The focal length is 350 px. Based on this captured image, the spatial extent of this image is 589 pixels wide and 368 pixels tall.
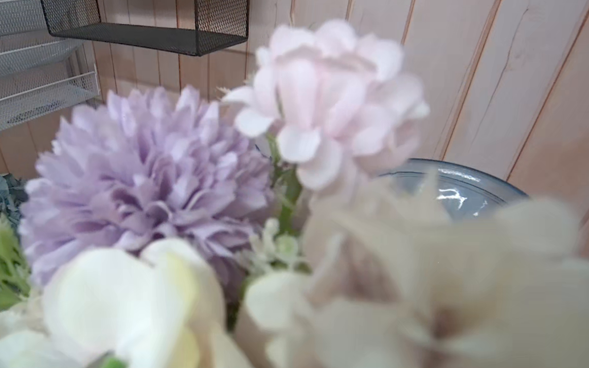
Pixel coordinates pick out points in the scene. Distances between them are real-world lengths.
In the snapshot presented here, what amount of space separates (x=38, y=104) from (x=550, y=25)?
712 millimetres

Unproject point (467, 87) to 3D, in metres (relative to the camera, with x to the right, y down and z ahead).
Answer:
(0.179, -0.097, 0.459)

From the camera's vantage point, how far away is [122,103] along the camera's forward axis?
91 mm

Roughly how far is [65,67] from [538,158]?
758 millimetres

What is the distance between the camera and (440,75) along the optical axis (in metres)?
0.464

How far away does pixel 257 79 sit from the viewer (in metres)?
0.094

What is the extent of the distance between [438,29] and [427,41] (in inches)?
0.54

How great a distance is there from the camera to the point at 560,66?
426 mm

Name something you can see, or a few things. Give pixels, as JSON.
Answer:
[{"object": "lilac pompom", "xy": [144, 184]}]

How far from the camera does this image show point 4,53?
1.633ft

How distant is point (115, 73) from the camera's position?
0.675m

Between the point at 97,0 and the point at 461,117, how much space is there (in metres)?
0.627

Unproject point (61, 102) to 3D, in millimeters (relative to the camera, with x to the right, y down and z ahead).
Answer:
(-450, -156, 590)

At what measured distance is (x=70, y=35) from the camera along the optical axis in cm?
49.0

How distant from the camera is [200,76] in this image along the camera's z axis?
1.955 feet
